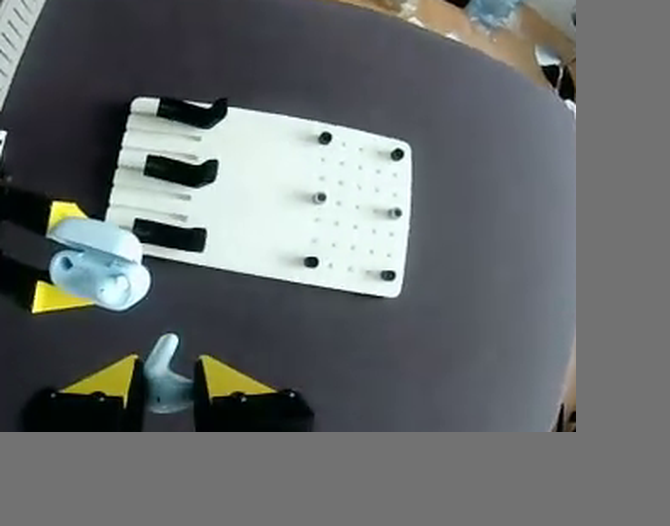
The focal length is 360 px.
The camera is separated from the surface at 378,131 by 37.6 cm.
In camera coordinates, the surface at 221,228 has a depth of 32.7 cm.
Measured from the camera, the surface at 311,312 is 33.5 cm away.
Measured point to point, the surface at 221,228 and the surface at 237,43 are 21.1 cm apart.
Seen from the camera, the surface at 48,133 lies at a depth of 32.2 cm.
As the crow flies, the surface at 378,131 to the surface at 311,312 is 19.9 cm.
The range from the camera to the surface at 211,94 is 35.5 cm.
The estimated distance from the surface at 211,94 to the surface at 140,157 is 10.1 cm.
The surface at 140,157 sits 32.5 cm from the camera.
